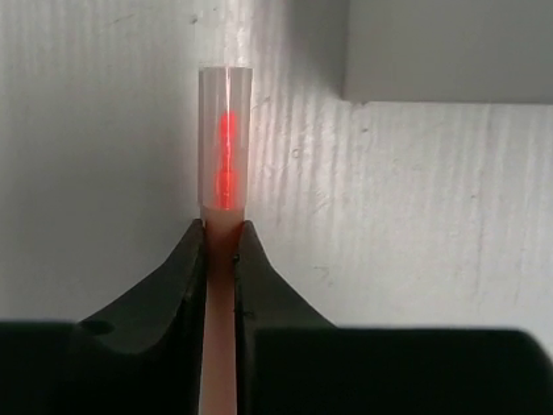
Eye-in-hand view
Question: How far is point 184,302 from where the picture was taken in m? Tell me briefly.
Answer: Close to 0.090m.

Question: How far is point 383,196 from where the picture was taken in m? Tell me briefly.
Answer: Close to 0.156m.

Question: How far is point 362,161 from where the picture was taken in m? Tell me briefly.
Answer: Close to 0.153m.

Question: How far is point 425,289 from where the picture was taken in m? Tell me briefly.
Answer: Close to 0.165m.

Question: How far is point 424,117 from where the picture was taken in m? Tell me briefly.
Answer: Close to 0.153m.

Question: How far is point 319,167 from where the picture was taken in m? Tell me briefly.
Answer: Close to 0.151m.

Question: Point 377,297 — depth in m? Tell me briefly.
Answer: Around 0.163m.

